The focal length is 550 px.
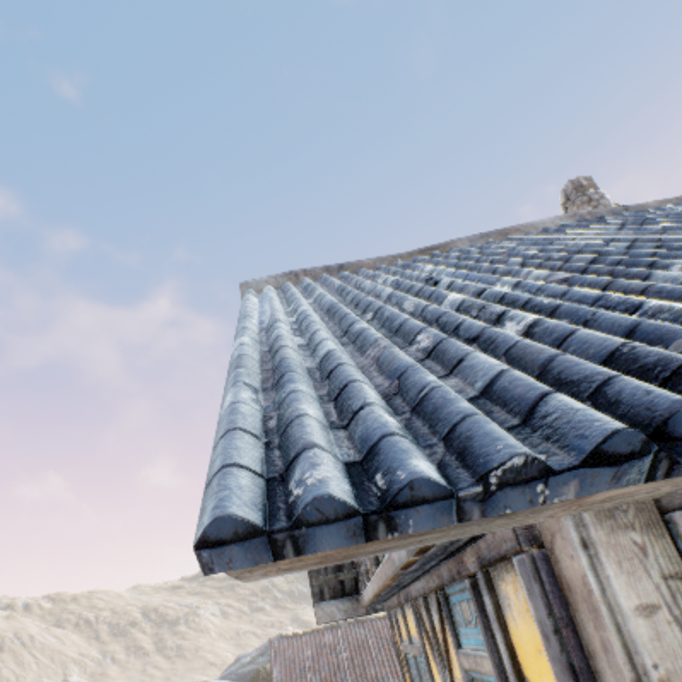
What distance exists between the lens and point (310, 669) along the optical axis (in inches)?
792

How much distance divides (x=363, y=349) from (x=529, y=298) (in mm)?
814

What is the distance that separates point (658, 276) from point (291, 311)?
2.13 meters

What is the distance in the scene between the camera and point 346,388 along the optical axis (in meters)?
1.70

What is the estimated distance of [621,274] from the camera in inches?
109

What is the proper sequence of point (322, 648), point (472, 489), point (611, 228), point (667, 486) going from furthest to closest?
point (322, 648)
point (611, 228)
point (667, 486)
point (472, 489)

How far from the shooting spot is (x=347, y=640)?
2127 centimetres

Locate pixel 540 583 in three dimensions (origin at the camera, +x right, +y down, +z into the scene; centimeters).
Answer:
(63, 79, 176)

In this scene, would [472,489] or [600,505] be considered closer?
[472,489]

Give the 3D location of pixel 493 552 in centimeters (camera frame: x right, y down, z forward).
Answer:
(57, 82, 209)

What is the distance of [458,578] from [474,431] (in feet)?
5.92

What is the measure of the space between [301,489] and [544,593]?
1116 millimetres

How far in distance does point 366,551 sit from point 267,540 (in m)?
0.35

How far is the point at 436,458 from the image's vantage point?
1.23 m

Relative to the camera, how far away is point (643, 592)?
1.55 meters

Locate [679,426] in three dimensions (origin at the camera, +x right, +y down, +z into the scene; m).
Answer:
(0.66, 0.18, 1.14)

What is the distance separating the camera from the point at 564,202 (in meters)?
10.7

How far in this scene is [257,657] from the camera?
3814 cm

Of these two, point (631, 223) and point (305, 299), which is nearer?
point (305, 299)

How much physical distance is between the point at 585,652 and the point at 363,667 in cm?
2162

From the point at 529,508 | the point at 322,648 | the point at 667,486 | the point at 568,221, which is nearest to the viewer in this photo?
the point at 529,508

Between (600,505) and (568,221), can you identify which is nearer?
(600,505)

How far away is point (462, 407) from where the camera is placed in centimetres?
132
